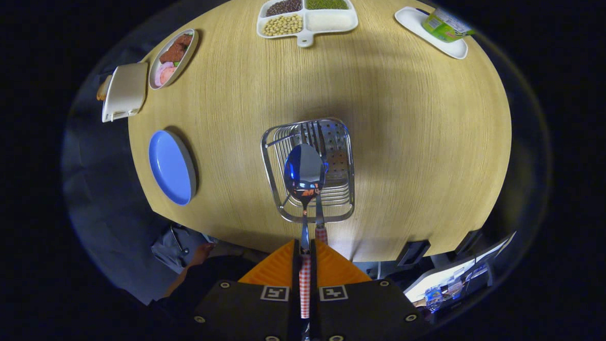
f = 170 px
Prompt: What's the camera depth reading for the surface at (287,264)?
Response: 9.5 centimeters

Prompt: From this vantage point, how far off is the surface at (376,61)?
Response: 15.7 centimeters

Prompt: I want to know how far the surface at (330,92) is from the camera.
Response: 19.3 centimeters

Prompt: need distance the surface at (234,67) to the round wooden table near (424,136)
Response: 31.0 centimeters

